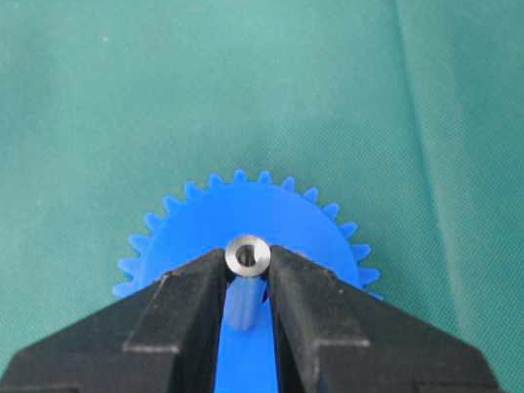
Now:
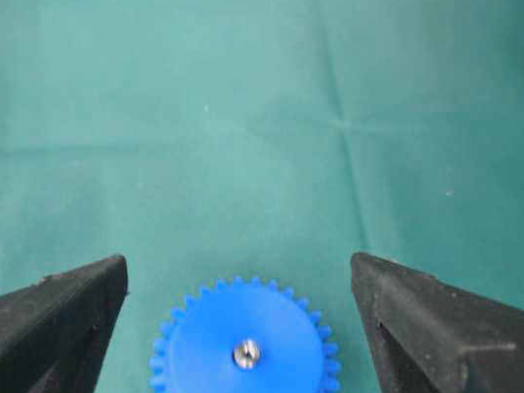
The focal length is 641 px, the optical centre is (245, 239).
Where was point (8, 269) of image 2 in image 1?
out of view
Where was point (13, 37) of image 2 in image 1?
out of view
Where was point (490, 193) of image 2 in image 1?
out of view
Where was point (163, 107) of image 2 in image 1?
out of view
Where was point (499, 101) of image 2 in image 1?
out of view
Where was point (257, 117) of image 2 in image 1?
out of view
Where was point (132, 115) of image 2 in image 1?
out of view
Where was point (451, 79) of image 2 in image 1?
out of view
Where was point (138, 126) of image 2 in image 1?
out of view
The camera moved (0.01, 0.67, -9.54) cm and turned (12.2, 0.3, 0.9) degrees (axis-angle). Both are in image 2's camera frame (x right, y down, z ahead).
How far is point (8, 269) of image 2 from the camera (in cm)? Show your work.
In image 1: out of view, so can't triangulate
Depth by eye ≈ 35.3 cm
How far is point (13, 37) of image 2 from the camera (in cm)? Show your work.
In image 1: out of view, so can't triangulate
Depth by eye ≈ 43.0 cm
